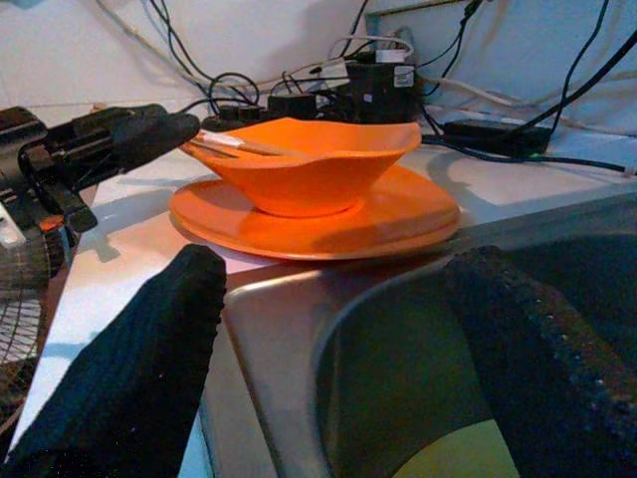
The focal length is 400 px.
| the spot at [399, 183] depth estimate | 371 millimetres |
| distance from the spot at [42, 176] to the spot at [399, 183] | 274 millimetres |
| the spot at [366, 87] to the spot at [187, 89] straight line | 350 millimetres |
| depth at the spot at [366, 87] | 684 millimetres |
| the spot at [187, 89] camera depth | 776 millimetres |
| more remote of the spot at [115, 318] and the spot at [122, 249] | The spot at [122, 249] |
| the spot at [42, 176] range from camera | 220 millimetres |
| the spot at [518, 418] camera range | 72 millimetres |
